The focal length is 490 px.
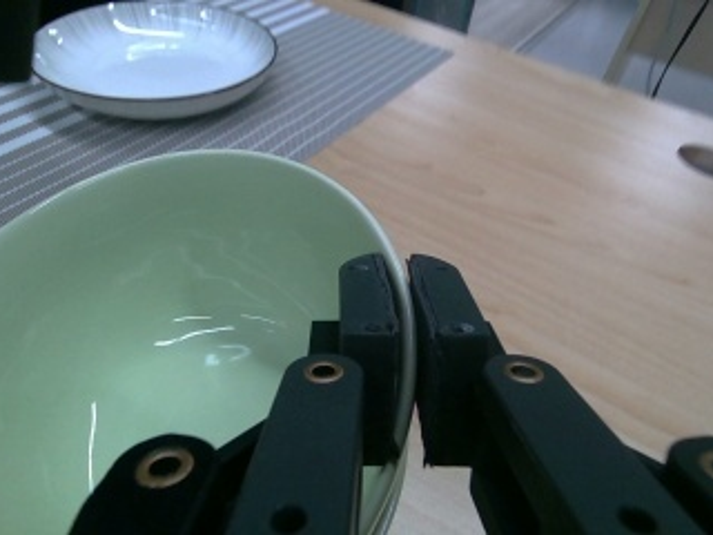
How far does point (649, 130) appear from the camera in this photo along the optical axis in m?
0.415

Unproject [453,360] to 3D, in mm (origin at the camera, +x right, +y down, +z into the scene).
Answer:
(15, 14, 74)

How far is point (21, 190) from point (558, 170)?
1.174ft

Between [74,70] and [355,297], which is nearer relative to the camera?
[355,297]

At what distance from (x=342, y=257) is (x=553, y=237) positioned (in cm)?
21.4

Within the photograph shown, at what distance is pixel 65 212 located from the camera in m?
0.133

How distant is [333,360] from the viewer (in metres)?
0.071

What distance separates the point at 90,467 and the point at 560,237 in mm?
275

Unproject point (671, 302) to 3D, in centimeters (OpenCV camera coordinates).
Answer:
(18.1, 2.0, 27.6)

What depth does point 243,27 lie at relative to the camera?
417 millimetres

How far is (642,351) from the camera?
0.250 metres

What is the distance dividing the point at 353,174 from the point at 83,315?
8.38 inches

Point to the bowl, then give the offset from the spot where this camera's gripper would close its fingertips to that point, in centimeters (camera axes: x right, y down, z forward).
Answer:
[141,335], offset (-8.2, 1.7, 5.3)

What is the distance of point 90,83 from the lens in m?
0.366

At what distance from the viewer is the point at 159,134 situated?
33.9cm

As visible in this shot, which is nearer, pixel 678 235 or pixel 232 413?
pixel 232 413

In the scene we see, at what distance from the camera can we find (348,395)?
6.4cm

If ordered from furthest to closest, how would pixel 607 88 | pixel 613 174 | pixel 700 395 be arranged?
pixel 607 88
pixel 613 174
pixel 700 395
